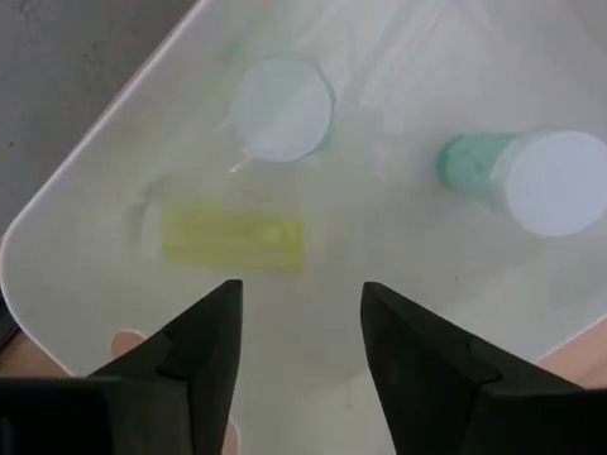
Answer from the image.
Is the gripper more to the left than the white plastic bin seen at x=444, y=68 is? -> Yes
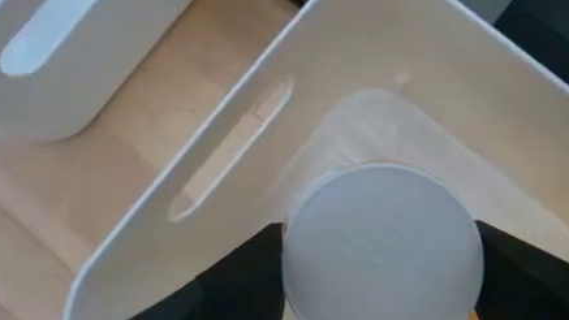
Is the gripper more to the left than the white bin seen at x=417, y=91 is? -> Yes
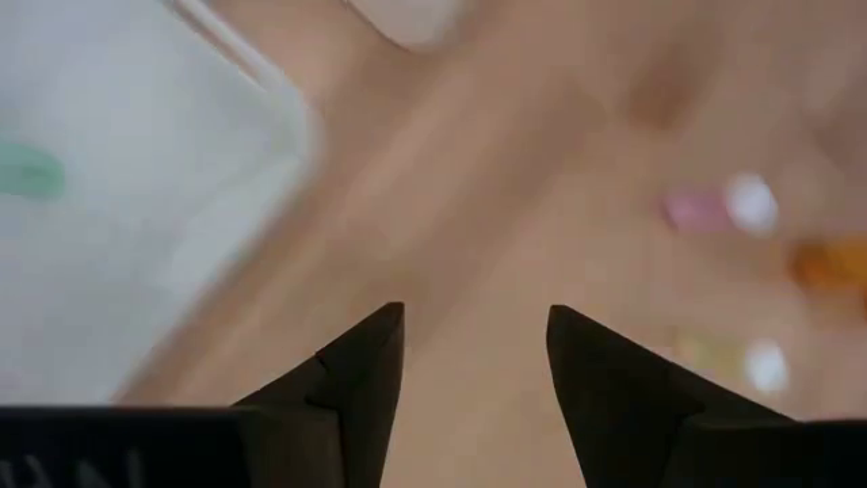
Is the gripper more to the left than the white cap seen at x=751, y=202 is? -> Yes
